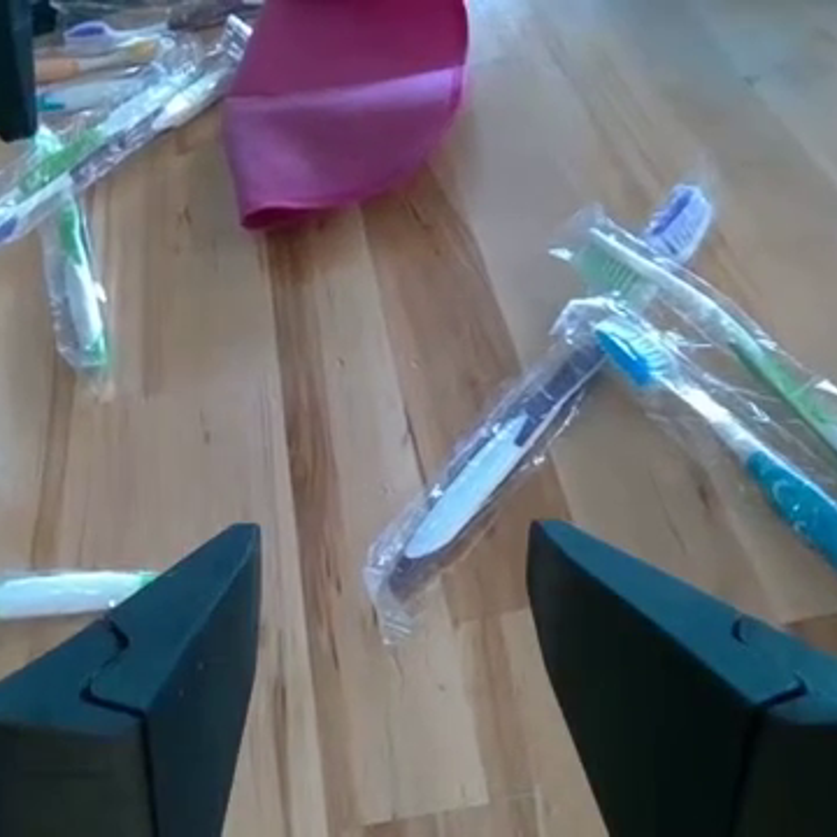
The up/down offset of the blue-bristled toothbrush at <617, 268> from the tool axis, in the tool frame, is 1.1 cm up.
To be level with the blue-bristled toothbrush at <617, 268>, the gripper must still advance 17.3 cm.
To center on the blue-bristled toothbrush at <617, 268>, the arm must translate right.
